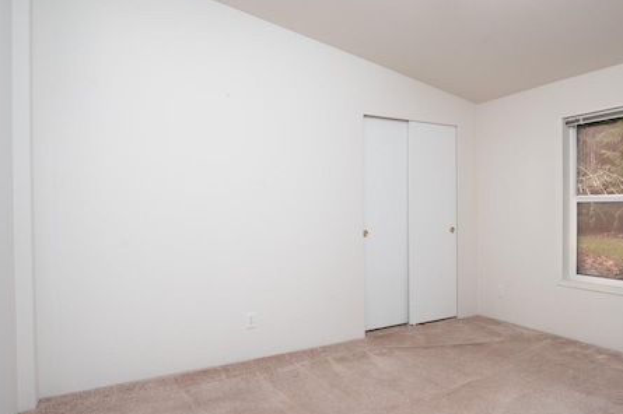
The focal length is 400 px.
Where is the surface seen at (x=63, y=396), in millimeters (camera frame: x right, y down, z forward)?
(-1510, 1180, 2697)

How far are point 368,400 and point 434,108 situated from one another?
9.56 feet

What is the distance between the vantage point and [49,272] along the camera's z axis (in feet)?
8.95

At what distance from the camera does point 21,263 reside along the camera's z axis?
2597 millimetres

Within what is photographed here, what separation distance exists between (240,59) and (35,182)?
1595mm

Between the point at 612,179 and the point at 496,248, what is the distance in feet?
4.19

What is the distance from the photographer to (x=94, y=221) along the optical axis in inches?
112

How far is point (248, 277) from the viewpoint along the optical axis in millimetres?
3244

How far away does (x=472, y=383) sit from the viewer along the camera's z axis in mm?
2562

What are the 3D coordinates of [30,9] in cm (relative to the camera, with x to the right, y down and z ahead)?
(-164, -117, 267)

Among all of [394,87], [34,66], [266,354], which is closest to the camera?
[34,66]

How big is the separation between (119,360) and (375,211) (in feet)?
7.71

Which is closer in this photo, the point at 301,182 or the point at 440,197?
the point at 301,182

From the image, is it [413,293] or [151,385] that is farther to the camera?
[413,293]

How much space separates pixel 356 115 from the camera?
3.69 m

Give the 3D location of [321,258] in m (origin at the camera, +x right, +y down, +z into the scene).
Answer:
(0.10, 0.45, 3.51)

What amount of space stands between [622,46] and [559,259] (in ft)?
5.94

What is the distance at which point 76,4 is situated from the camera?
2829 mm

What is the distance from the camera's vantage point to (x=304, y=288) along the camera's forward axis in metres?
3.44

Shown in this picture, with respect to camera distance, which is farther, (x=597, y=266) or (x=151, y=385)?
(x=597, y=266)

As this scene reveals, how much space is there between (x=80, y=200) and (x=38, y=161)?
317 mm

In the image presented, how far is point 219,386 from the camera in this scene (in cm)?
275

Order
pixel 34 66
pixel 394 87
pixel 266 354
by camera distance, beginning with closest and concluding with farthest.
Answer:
pixel 34 66
pixel 266 354
pixel 394 87
